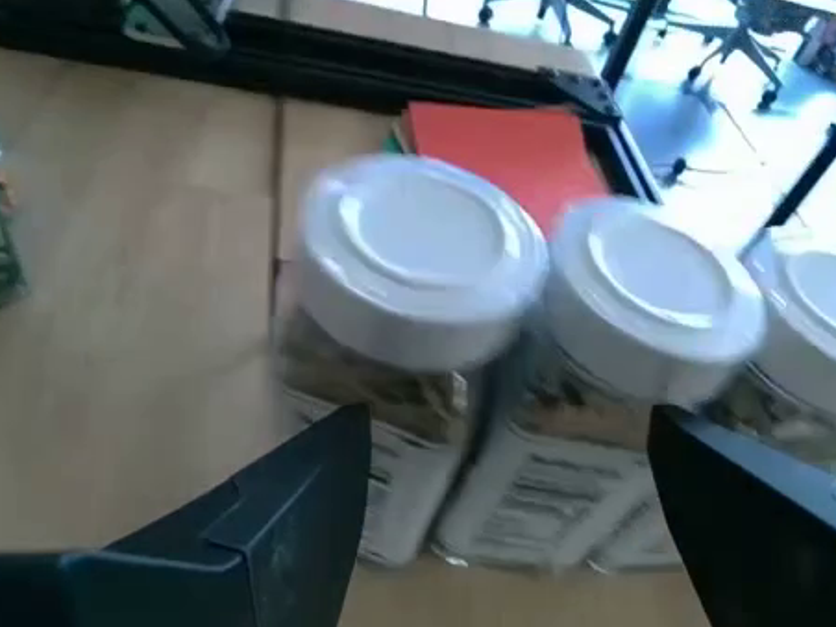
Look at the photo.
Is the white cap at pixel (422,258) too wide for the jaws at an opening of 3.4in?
No.

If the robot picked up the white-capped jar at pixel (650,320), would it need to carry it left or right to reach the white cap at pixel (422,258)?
Left.

